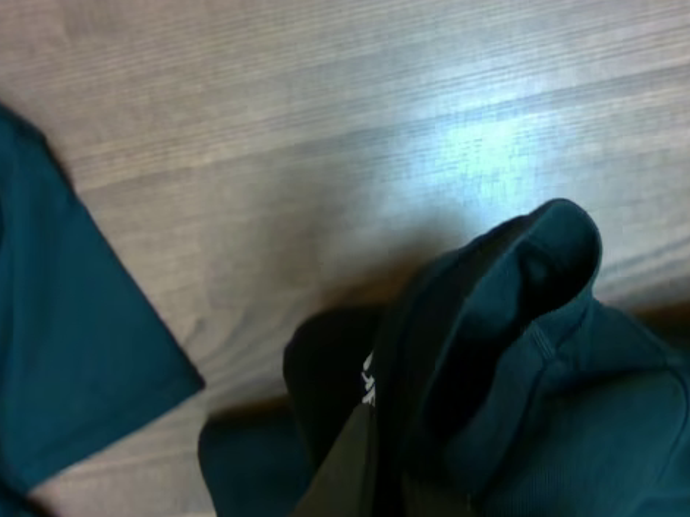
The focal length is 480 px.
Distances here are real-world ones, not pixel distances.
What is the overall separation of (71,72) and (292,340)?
0.665 feet

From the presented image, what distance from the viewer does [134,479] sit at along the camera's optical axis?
0.31 m

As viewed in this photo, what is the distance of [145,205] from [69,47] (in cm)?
10.0

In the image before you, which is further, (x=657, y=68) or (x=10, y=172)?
(x=10, y=172)

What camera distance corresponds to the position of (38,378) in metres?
0.30

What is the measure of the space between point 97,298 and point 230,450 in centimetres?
12.1

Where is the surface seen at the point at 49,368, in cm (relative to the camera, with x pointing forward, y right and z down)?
(30.2, -17.7, 6.6)

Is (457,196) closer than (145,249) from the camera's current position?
Yes

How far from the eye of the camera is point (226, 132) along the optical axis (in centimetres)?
28.6

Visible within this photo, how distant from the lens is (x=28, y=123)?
0.29 meters

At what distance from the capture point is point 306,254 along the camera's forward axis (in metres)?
0.29

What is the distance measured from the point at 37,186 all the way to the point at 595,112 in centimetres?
32.6

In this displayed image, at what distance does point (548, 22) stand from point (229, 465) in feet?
1.04

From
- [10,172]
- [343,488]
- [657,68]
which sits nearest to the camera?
[343,488]

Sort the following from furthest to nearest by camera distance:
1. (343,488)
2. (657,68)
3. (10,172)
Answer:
1. (10,172)
2. (657,68)
3. (343,488)

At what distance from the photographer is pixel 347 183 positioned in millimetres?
281

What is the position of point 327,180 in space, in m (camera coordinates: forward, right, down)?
(0.282, -0.010, -0.046)

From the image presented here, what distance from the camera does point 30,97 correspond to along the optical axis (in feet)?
0.97

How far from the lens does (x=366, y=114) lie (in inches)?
10.90

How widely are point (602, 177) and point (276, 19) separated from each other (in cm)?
21.1

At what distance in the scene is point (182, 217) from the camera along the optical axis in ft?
0.96

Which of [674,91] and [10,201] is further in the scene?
[10,201]

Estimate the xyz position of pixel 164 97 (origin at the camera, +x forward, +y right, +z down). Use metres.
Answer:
(0.287, -0.104, -0.094)
